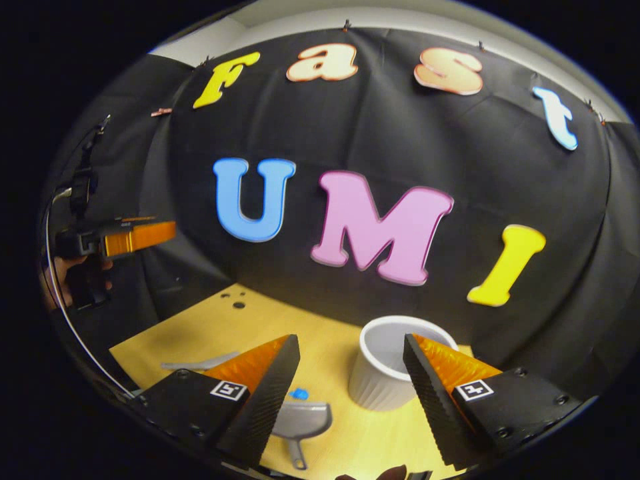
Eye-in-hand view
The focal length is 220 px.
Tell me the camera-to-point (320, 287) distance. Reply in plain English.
Roughly 71.9cm from the viewpoint.

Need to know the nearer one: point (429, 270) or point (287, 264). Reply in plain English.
Point (429, 270) is the nearer one.

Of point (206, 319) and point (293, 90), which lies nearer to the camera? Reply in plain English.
Point (293, 90) is nearer the lens.

